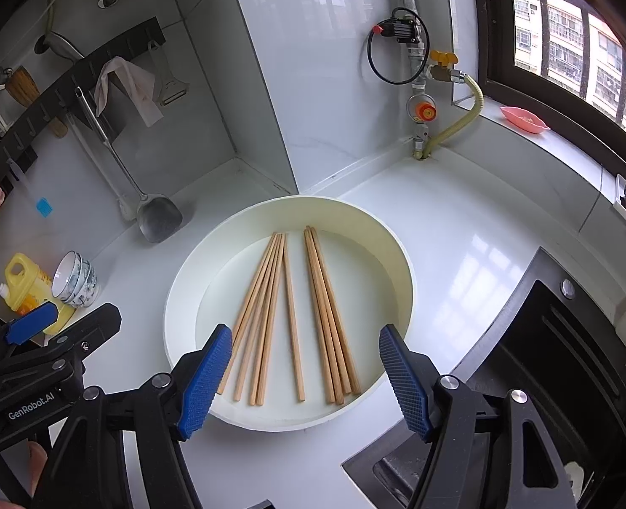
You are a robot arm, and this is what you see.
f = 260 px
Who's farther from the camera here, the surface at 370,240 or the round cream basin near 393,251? Probably the surface at 370,240.
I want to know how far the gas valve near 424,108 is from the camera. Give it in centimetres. Its depth is about 35.9 centimetres.
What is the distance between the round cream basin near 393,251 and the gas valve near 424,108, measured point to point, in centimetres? approx 27.4 centimetres
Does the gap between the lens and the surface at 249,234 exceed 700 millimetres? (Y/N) N
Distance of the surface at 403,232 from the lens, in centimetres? 38.4 centimetres from the camera.
